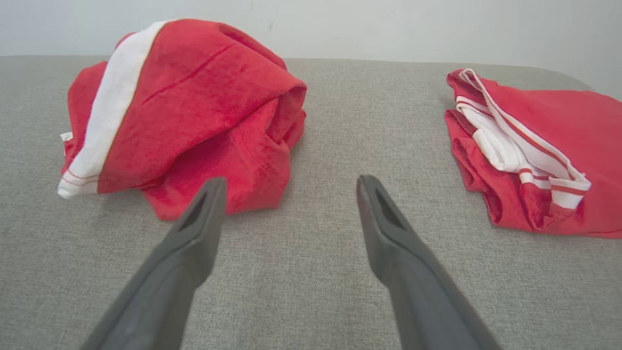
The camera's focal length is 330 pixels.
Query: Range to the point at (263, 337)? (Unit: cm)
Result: about 18.0 cm
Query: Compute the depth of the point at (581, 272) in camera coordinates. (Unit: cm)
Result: about 20.6 cm
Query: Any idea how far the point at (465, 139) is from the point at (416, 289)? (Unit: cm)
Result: about 23.6 cm
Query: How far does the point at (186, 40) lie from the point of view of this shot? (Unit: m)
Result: about 0.188 m
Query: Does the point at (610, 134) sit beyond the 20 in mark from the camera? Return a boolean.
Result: false
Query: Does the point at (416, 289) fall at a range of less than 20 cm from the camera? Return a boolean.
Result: true
